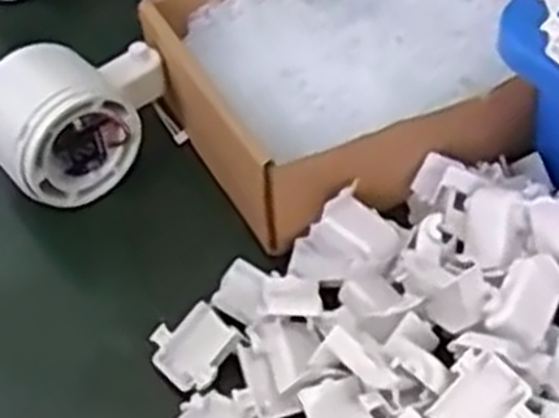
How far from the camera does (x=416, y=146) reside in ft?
1.27

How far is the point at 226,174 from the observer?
1.376ft

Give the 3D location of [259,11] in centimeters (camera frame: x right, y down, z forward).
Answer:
(-0.9, -9.3, 43.8)

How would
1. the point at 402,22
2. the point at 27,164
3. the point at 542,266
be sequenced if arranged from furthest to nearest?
the point at 402,22, the point at 27,164, the point at 542,266

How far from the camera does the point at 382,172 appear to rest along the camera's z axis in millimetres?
386

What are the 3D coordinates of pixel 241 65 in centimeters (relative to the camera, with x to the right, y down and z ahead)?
(-1.8, -6.6, 42.8)

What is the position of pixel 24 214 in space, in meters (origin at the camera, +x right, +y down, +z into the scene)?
(-0.110, 0.002, 0.405)

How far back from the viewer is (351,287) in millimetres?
365

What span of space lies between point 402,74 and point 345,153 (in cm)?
5.7

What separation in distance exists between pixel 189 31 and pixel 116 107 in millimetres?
65

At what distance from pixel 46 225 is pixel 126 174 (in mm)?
42

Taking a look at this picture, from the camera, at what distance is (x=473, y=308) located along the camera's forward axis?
0.34m

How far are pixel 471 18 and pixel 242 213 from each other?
0.14m

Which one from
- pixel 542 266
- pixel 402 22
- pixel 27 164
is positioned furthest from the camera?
pixel 402 22

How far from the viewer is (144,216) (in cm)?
42.1

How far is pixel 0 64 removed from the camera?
15.74 inches

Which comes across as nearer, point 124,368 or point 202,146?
point 124,368

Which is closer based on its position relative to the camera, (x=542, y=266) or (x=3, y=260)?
(x=542, y=266)

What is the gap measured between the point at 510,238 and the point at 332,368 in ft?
0.27

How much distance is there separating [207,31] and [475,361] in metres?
0.21

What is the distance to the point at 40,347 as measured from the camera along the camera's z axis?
365 mm

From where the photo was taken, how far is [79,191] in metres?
0.41
